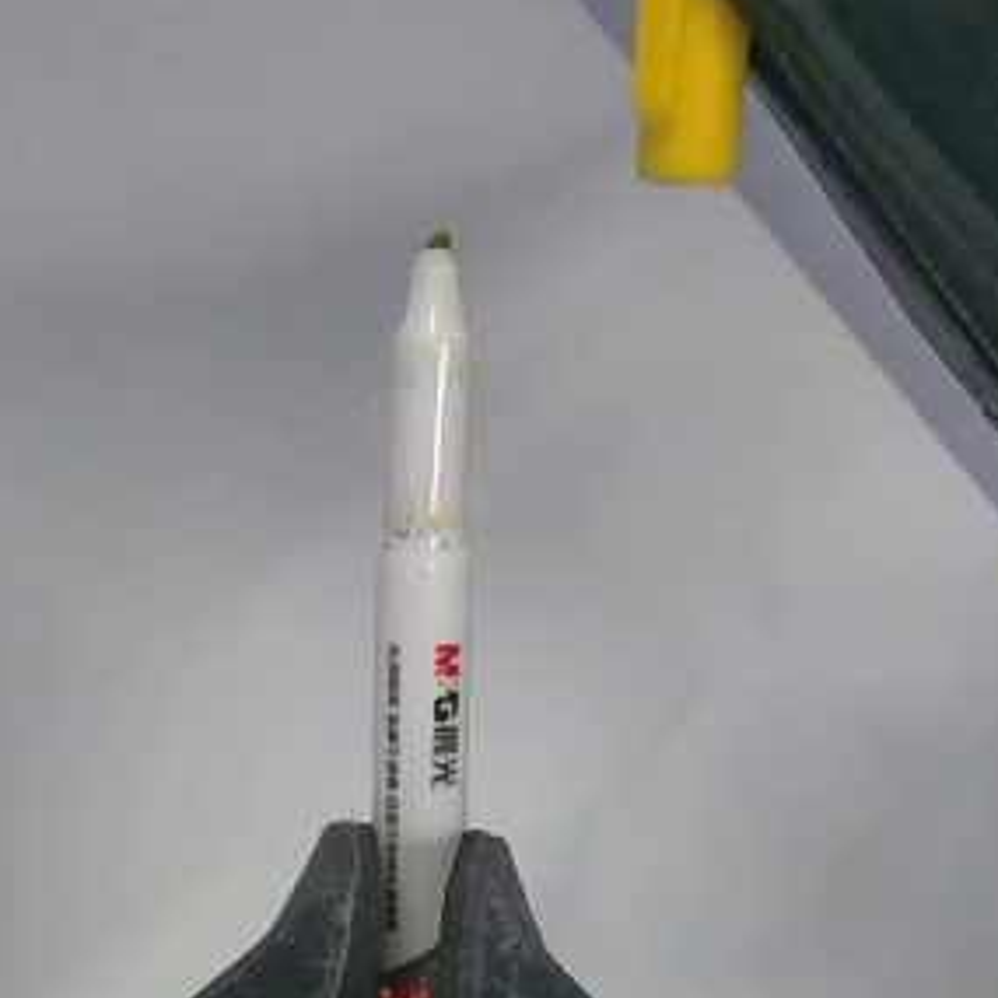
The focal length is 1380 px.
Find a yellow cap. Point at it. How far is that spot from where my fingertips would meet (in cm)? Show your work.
Where the fingertips would meet: at (497, 879), depth ≈ 14.9 cm
Yellow cap: at (688, 68), depth ≈ 14.1 cm
Forward = object depth - fingertip depth = 14.1 - 14.9 = -0.8 cm
Right of the fingertips ≈ 2.0 cm
Down from the fingertips ≈ -8.5 cm
Distance = √(forward² + right² + down²) = √((-0.8)² + 2.0² + (-8.5)²) = 8.8 cm
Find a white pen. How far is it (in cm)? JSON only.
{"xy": [425, 593], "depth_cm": 13.4}
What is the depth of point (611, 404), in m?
0.506
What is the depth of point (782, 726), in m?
0.476
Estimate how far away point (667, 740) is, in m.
0.443
